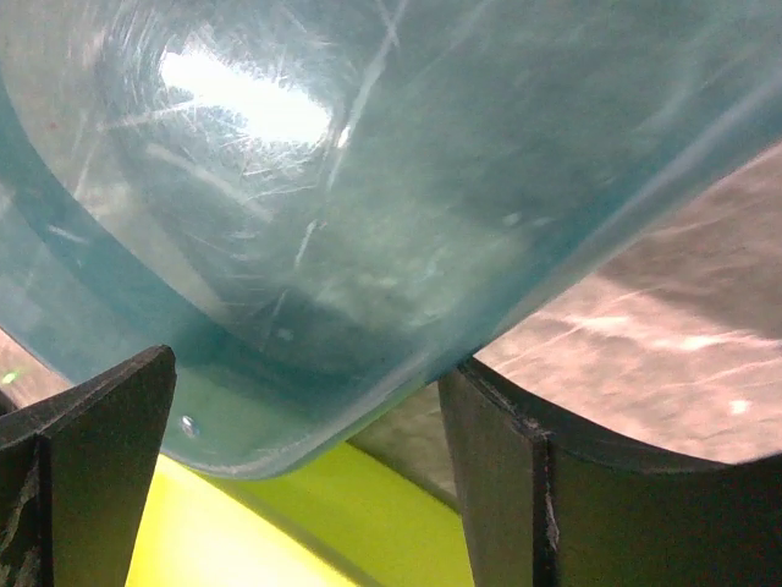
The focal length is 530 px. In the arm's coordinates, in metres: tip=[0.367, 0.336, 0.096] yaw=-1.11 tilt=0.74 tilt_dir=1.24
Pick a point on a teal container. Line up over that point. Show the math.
Teal container: at (288, 186)
Where the gripper would land: (421, 278)
Gap right in the image ≈ -0.062 m
Gap up in the image ≈ 0.031 m
Image right, in the arm's axes = (cos(yaw), sin(yaw)) = (cos(-1.11), sin(-1.11)) = (0.445, -0.896)
Image up, in the arm's axes = (-sin(yaw), cos(yaw)) = (0.896, 0.445)
Move = gap right * image right + gap up * image up = -0.062 * (0.445, -0.896) + 0.031 * (0.896, 0.445) = (0.000, 0.069) m
New position = tip + move = (0.367, 0.336) + (0.000, 0.069) = (0.367, 0.405) m
Distance to move = sqrt(0.000^2 + 0.069^2) = 0.069 m
Lined up to begin with (within 0.02 m)? 0.069 >= 0.02, so no
